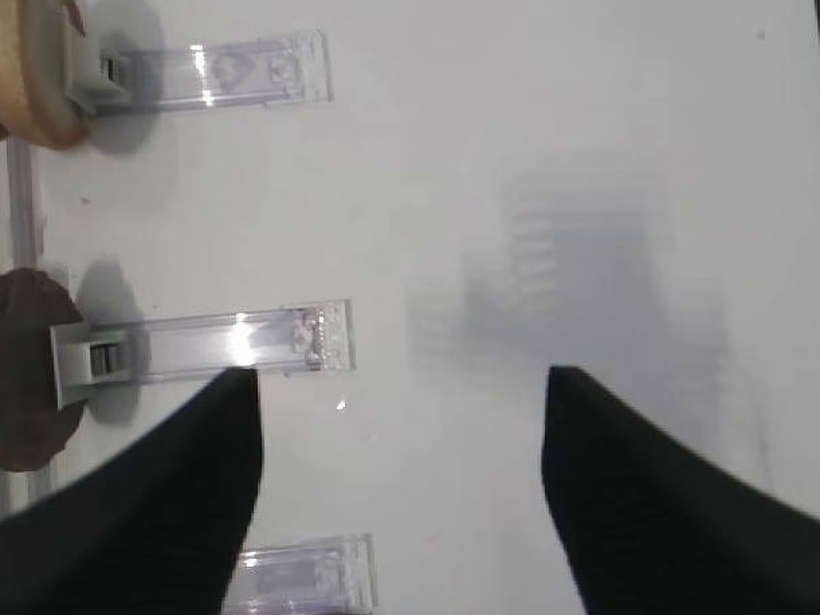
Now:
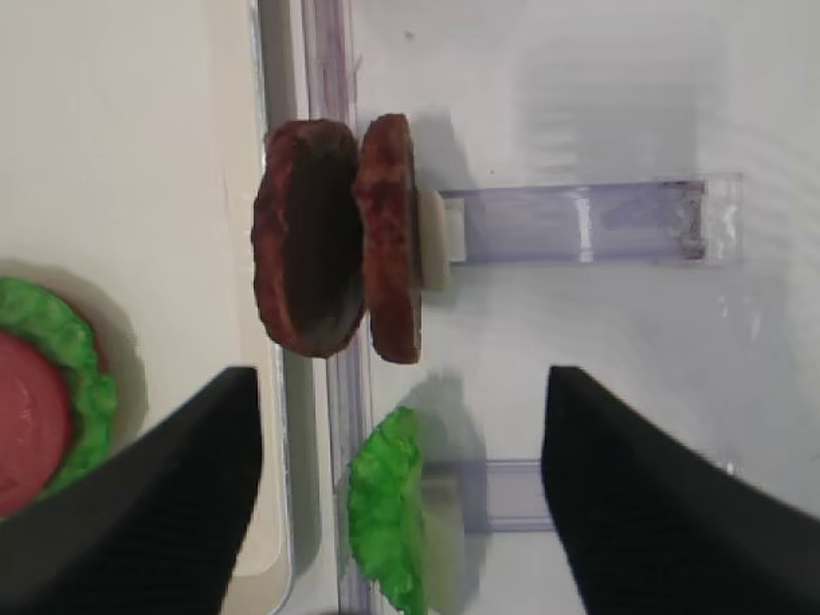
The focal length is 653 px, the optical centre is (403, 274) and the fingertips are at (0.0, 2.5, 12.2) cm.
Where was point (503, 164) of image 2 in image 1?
[165, 300]
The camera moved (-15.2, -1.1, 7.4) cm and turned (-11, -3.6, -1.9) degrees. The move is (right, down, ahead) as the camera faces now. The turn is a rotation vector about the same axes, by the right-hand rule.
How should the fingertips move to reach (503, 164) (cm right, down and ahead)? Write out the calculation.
Same point in image 1: (165, 300)
Lens distortion: small
Corrected for the turn = (165, 300) rotated by (11, 3.6, 1.9) degrees = (209, 167)
Shift in x = 209 - 503 = -294 px
Pixels from centre = 209 - 403 = -194 px
Depth = (focal length · move right - pixels from centre · move ahead) / shift = (653 · (-15.2) - (-194) · 7.4) / (-294) = (-9925.6 - (-1435.6)) / (-294) = -8490 / (-294) = 28.9 cm
Right of the camera = (x - centre x) · depth / focal length = (503 - 403) · 28.9 / 653 = 4.4 cm
Down from the camera = (y - centre y) · depth / focal length = (164 - 274) · 28.9 / 653 = -4.9 cm
From the fingertips = (right, down, depth) - fingertips = (4.4, -4.9, 28.9) - (0.0, 2.5, 12.2) = (4.4, -7.4, 16.7) cm
Between the fingers? no
